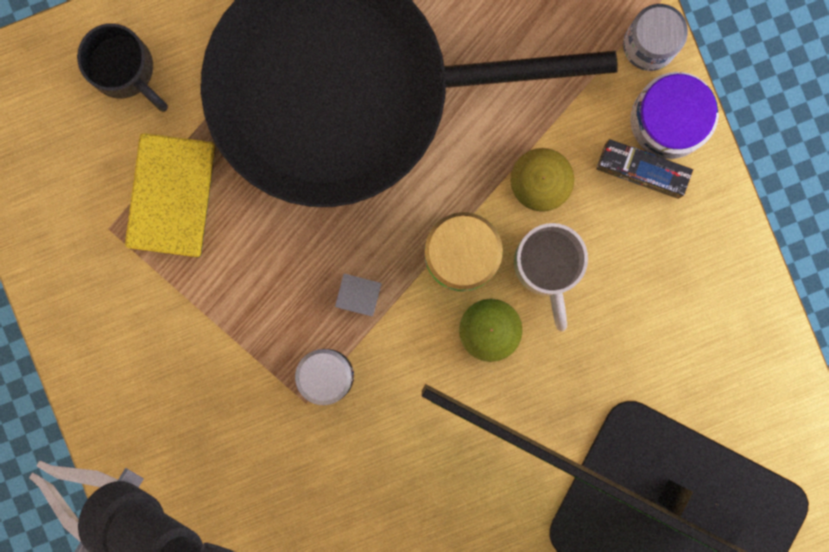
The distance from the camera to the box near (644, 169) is 2.96 metres.
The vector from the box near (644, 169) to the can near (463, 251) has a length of 0.20 metres.
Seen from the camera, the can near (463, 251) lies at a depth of 2.92 metres.
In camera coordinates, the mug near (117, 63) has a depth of 3.04 metres.
